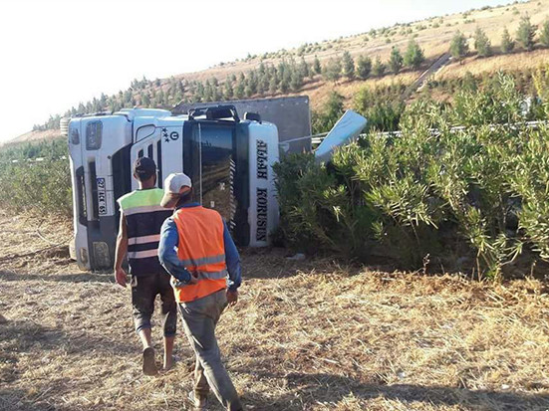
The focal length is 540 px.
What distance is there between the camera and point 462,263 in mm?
6247

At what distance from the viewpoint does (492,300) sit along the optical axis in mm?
5407

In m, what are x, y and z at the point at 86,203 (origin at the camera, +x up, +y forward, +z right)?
(0.03, 7.69, -2.70)

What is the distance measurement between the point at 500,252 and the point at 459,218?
0.52 metres

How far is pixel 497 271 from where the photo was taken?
5538mm

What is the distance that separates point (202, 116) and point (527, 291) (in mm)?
5451

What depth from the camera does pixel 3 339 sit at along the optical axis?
18.0 ft

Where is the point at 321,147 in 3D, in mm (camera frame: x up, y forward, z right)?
(909, 8519, 735)

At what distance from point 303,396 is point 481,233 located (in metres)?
2.68

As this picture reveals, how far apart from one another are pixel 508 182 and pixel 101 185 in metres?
5.30

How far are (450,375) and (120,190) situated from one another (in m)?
5.29

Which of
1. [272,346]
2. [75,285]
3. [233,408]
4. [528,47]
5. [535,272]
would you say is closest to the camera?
[233,408]

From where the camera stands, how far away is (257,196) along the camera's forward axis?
27.2 ft

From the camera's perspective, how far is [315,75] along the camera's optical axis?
4688cm

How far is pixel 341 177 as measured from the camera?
290 inches

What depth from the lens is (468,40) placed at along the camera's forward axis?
46.5 meters

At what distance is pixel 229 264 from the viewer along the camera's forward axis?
145 inches

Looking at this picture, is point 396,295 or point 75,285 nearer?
point 396,295

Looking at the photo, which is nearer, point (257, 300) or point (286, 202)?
point (257, 300)

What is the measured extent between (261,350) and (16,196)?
1335 centimetres

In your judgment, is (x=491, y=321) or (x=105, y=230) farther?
(x=105, y=230)

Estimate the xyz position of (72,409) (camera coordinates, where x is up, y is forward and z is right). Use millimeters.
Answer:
(-1516, 3978, -1501)

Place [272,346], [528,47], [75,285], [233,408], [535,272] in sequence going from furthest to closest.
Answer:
1. [528,47]
2. [75,285]
3. [535,272]
4. [272,346]
5. [233,408]
